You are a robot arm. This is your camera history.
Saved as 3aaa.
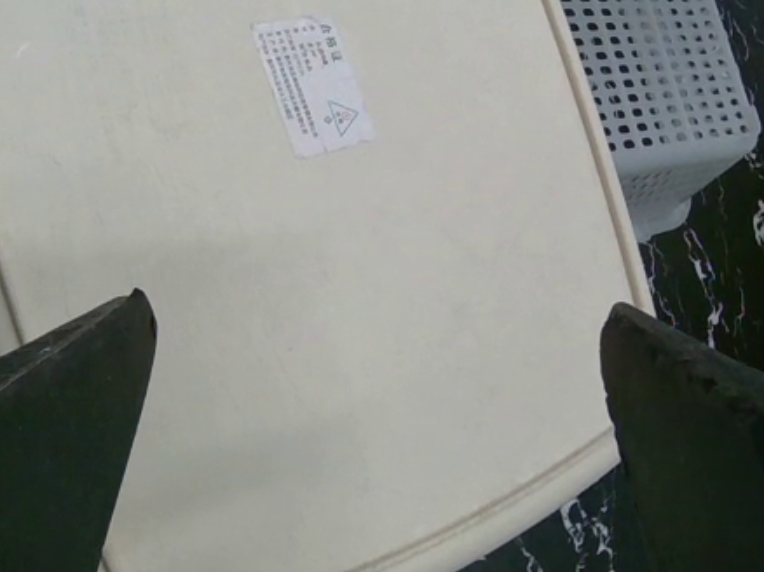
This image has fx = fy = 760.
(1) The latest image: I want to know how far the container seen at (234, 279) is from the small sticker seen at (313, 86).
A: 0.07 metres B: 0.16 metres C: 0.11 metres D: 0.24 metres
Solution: A: 0.07 metres
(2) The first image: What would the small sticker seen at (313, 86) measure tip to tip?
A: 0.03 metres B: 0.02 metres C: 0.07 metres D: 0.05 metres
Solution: D: 0.05 metres
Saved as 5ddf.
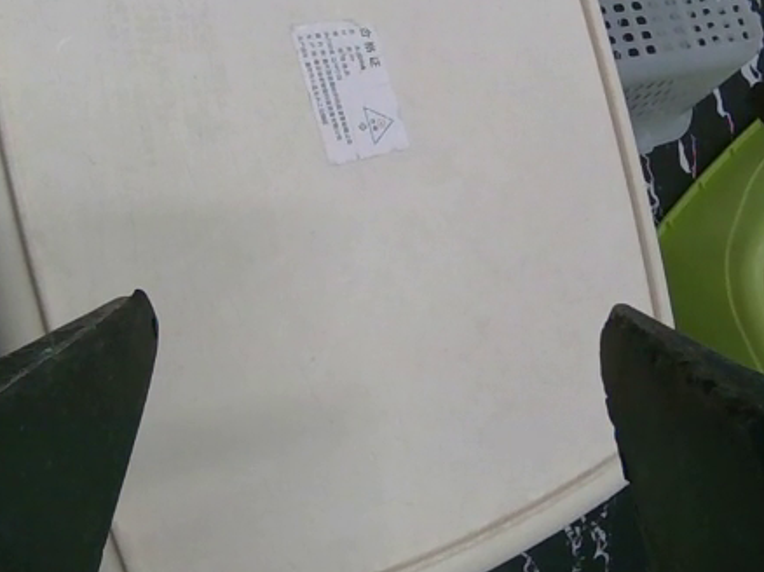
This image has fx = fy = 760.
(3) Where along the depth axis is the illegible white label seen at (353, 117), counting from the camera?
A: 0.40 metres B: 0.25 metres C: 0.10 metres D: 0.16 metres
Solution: B: 0.25 metres
